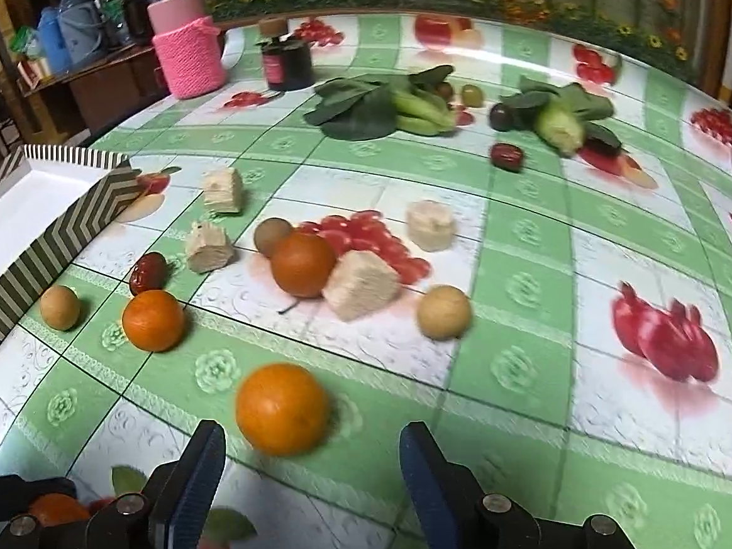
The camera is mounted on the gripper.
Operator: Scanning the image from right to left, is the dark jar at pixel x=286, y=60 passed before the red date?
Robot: yes
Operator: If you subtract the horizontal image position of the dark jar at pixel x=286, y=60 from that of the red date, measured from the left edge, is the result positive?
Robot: no
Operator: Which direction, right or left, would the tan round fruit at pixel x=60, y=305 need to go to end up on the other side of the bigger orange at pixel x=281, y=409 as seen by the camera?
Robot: right
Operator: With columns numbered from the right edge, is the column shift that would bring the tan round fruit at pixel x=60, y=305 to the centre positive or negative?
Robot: negative
